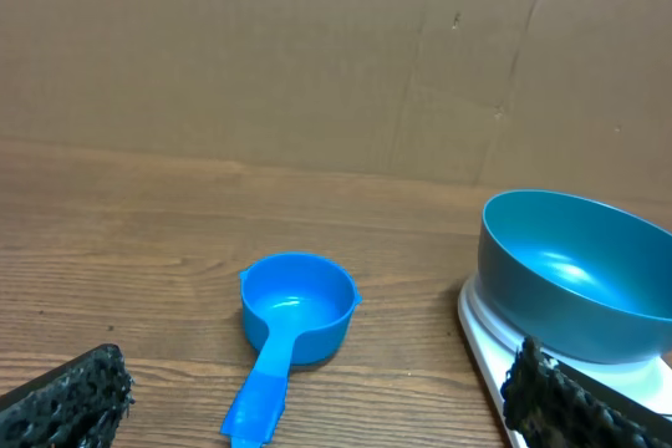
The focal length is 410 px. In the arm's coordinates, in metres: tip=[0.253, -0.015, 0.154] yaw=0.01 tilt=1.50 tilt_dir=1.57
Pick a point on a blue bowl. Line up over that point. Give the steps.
Blue bowl: pixel (594, 280)
Going straight down, the gripper lands: below the image
Error right in the image ≈ 0.261 m
Error up in the image ≈ 0.222 m
Image right, in the arm's axes = (cos(yaw), sin(yaw)) = (cos(0.01), sin(0.01)) = (1.000, 0.010)
Image up, in the arm's axes = (-sin(yaw), cos(yaw)) = (-0.010, 1.000)
Move = error right · image right + error up · image up = 0.261 · (1.000, 0.010) + 0.222 · (-0.010, 1.000) = (0.259, 0.225) m
New position = tip + move = (0.253, -0.015) + (0.259, 0.225) = (0.512, 0.210) m
Length of the move = √(0.259² + 0.225²) = 0.343 m
Lined up before the move (within 0.02 m)? 0.343 ≥ 0.02, so no
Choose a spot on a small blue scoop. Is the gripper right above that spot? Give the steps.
Small blue scoop: pixel (301, 299)
Going straight down, the gripper lands: below the image
Error right in the image ≈ 0.002 m
Error up in the image ≈ 0.202 m
Image right, in the arm's axes = (cos(yaw), sin(yaw)) = (cos(0.01), sin(0.01)) = (1.000, 0.010)
Image up, in the arm's axes = (-sin(yaw), cos(yaw)) = (-0.010, 1.000)
Move = error right · image right + error up · image up = 0.002 · (1.000, 0.010) + 0.202 · (-0.010, 1.000) = (0.000, 0.202) m
New position = tip + move = (0.253, -0.015) + (0.000, 0.202) = (0.253, 0.187) m
Length of the move = √(0.000² + 0.202²) = 0.202 m
Lined up (within 0.02 m)? 0.202 ≥ 0.02, so no
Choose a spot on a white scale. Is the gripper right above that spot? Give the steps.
White scale: pixel (646, 381)
Going straight down, the gripper lands: below the image
Error right in the image ≈ 0.261 m
Error up in the image ≈ 0.133 m
Image right, in the arm's axes = (cos(yaw), sin(yaw)) = (cos(0.01), sin(0.01)) = (1.000, 0.010)
Image up, in the arm's axes = (-sin(yaw), cos(yaw)) = (-0.010, 1.000)
Move = error right · image right + error up · image up = 0.261 · (1.000, 0.010) + 0.133 · (-0.010, 1.000) = (0.260, 0.136) m
New position = tip + move = (0.253, -0.015) + (0.260, 0.136) = (0.513, 0.121) m
Length of the move = √(0.260² + 0.136²) = 0.293 m
Lined up (within 0.02 m)? 0.293 ≥ 0.02, so no
